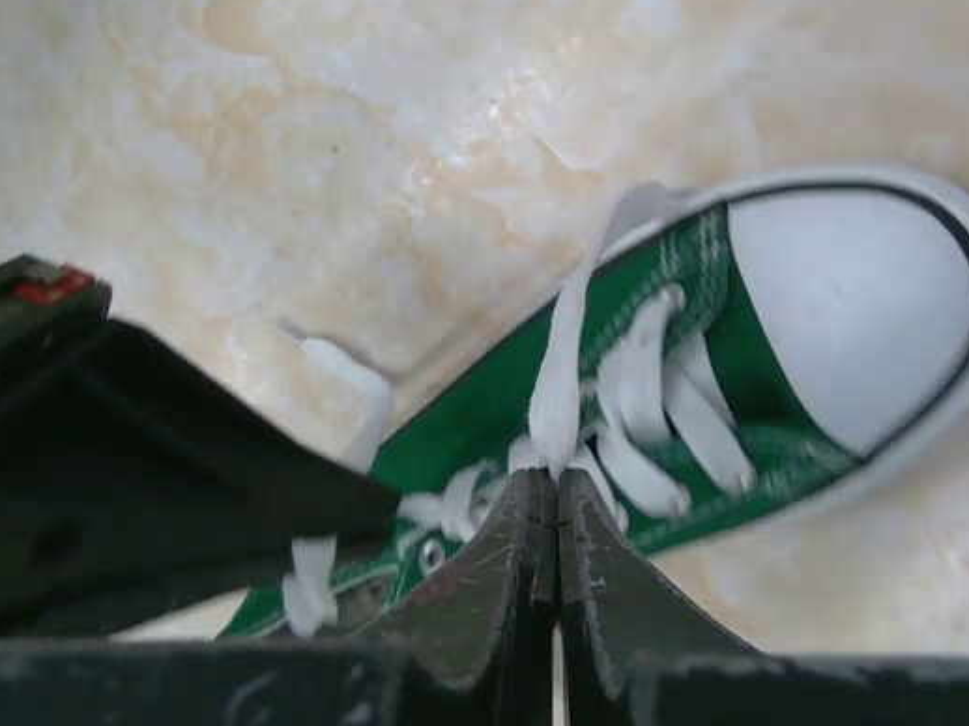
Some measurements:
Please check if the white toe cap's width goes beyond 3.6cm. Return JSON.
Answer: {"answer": true}
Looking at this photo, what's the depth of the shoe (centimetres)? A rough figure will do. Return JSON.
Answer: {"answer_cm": 20}
